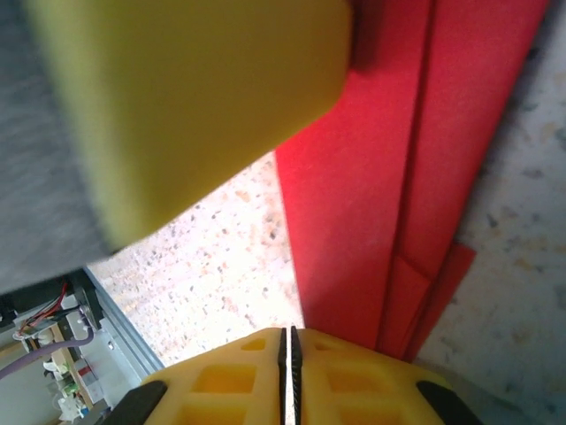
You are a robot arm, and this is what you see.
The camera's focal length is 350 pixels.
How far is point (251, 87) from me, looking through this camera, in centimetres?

Roughly 3.9 centimetres.

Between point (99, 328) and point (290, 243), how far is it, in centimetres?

The distance is about 38.7 centimetres.

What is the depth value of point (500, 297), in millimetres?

Looks like 57 millimetres.

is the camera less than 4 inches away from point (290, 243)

yes

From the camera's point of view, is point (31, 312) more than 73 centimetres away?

no

